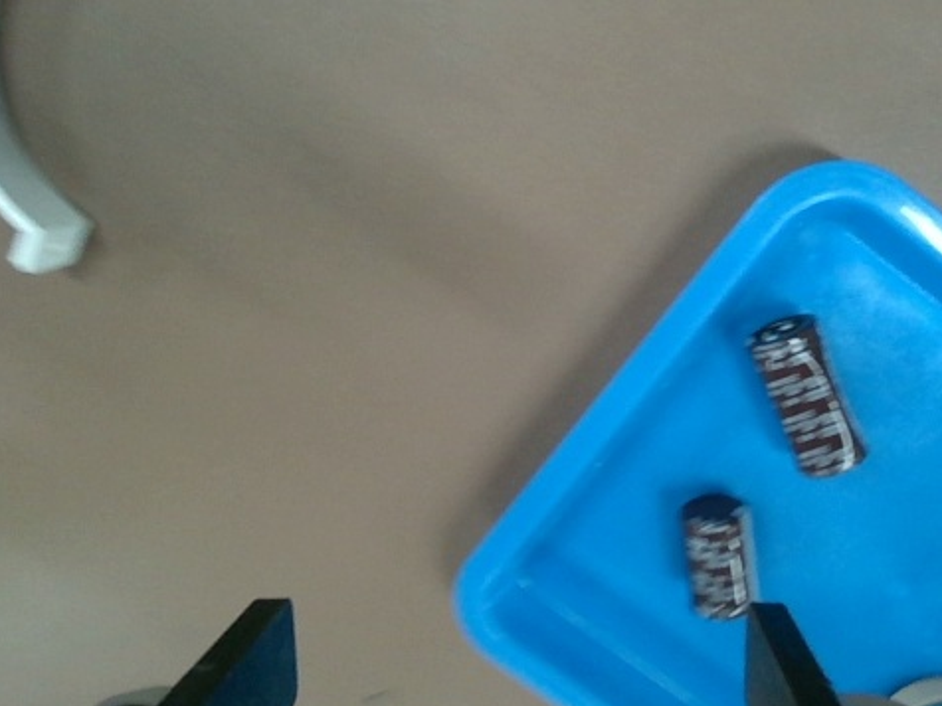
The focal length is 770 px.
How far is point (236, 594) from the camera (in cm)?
38.7
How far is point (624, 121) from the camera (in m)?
0.304
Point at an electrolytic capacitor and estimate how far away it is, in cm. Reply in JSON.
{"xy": [788, 354], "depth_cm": 29.1}
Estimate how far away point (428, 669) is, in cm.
38.7
